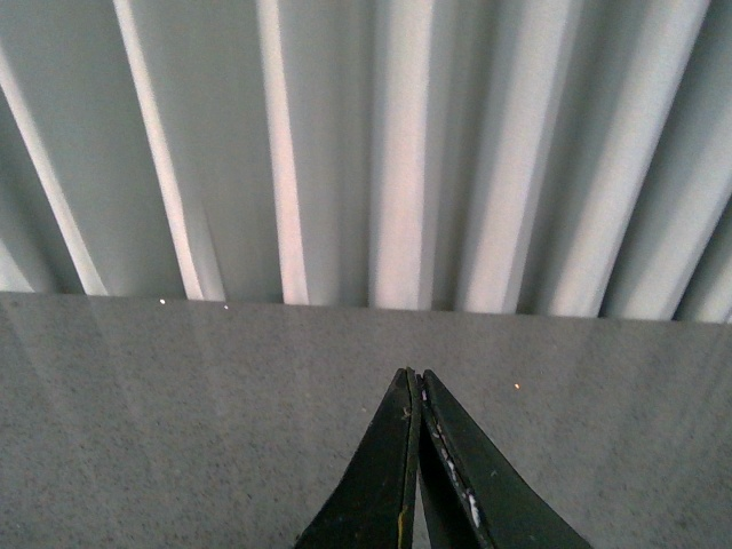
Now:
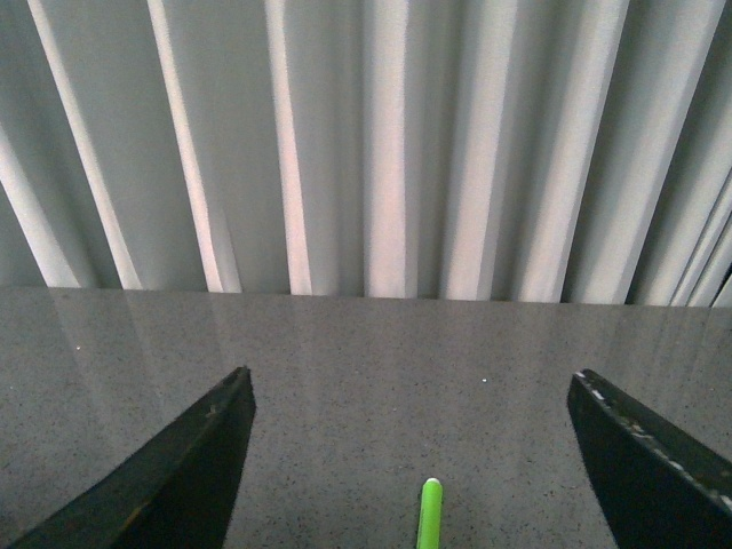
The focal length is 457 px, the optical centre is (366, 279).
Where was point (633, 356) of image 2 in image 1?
[692, 390]
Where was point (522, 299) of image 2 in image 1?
[553, 312]
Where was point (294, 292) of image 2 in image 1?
[288, 300]
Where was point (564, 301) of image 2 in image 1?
[603, 315]
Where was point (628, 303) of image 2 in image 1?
[676, 319]
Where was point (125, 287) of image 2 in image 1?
[87, 292]
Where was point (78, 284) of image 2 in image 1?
[30, 288]
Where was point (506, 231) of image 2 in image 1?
[538, 235]
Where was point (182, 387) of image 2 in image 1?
[149, 429]
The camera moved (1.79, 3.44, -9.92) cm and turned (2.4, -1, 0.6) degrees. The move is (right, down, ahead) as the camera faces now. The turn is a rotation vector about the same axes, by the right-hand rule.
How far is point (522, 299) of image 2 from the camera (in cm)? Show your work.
Match in image 1: (553, 312)
Lens distortion: small
Without the rotation = (553, 312) rotated by (-2.4, 1, -0.6) degrees = (564, 330)
Shift in x = 564 - 522 = 42 px
Pixels from centre = 564 - 366 = 198 px
Depth = (focal length × move right - pixels from centre × move ahead) / shift = (457 × 1.79 - 198 × (-9.92)) / 42 = (818.03 - (-1964.16)) / 42 = 2782.19 / 42 = 66.2 cm
